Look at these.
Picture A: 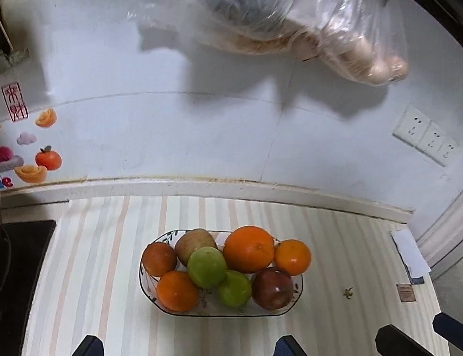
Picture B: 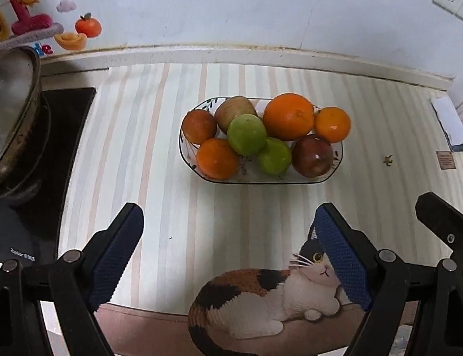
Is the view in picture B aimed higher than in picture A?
no
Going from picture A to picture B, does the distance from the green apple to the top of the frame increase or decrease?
decrease
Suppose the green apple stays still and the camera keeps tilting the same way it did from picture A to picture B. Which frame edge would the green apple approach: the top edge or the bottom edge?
the top edge
